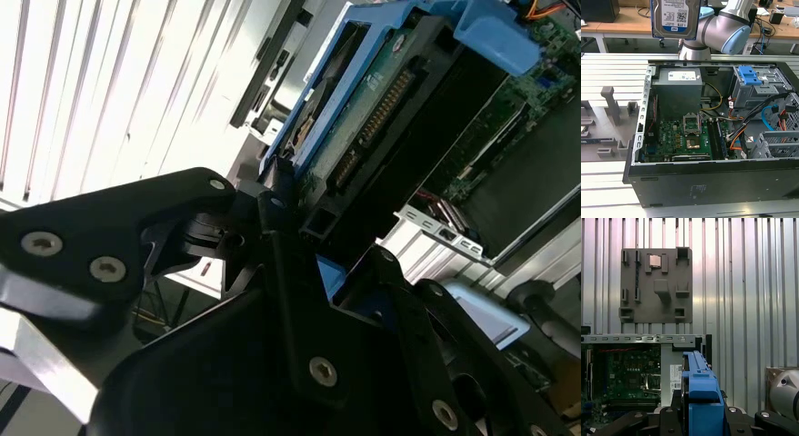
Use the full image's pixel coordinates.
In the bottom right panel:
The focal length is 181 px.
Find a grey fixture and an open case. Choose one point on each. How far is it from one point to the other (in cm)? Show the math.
Grey fixture: pixel (656, 284), depth ≈ 38.4 cm
Open case: pixel (623, 354), depth ≈ 50.4 cm
Gap across the image ≈ 20.1 cm
Depth gap = 50.4 - 38.4 = 12.0 cm
Total distance = √(gap across the image² + depth gap²) = √(20.1² + 12.0²) = 23.4 cm
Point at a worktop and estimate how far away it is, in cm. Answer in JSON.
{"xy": [746, 286], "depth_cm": 53.6}
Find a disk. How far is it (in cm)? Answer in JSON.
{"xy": [700, 388], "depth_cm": 11.4}
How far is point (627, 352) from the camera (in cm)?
50.5
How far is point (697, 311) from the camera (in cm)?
53.1
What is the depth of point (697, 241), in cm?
53.8
